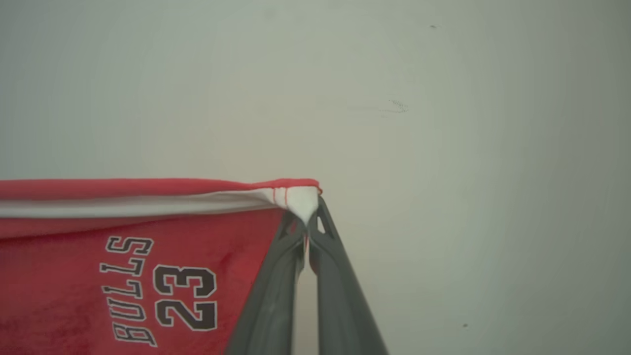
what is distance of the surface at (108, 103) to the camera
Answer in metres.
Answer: ~0.399m
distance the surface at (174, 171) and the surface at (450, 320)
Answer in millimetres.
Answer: ~475mm
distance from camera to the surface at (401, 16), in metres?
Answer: ~0.354m
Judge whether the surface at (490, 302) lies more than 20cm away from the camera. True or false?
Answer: true
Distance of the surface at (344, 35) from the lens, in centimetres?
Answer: ~36.5cm
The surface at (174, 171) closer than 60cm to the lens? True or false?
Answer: true
